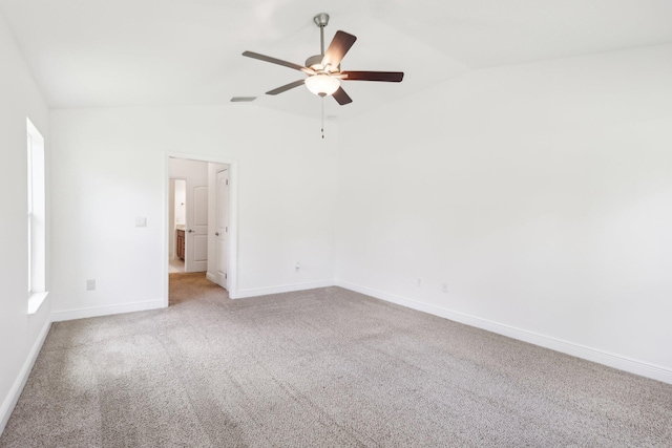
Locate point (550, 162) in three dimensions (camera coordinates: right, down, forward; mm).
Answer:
(2109, -608, 3387)

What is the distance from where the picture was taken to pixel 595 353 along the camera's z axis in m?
3.11

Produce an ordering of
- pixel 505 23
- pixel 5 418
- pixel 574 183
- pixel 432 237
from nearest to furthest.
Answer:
pixel 5 418 < pixel 505 23 < pixel 574 183 < pixel 432 237

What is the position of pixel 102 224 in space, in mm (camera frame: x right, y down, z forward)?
(-2829, 0, 4176)

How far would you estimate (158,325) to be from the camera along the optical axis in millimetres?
3877

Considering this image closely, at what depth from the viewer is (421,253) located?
4617 mm

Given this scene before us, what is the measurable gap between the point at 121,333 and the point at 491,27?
4.56 metres

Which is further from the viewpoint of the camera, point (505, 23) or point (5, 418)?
point (505, 23)

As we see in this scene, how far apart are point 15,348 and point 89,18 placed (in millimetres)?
2229

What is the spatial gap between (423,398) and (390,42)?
10.0 ft

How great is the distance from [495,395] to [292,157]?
4.31 meters

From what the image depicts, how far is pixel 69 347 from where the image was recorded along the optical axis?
10.6 feet

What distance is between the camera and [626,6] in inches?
91.0

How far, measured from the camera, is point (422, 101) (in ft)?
15.0

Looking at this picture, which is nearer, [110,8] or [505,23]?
[110,8]

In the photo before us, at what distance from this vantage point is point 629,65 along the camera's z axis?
2.92 meters

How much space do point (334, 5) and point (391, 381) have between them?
2.91 meters

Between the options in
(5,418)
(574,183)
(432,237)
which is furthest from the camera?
(432,237)

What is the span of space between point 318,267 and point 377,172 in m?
1.90

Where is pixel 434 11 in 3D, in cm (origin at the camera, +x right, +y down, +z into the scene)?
(76, -165, 267)

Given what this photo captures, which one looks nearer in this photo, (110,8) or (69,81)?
(110,8)

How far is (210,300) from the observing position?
499cm

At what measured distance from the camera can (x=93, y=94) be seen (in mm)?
3541
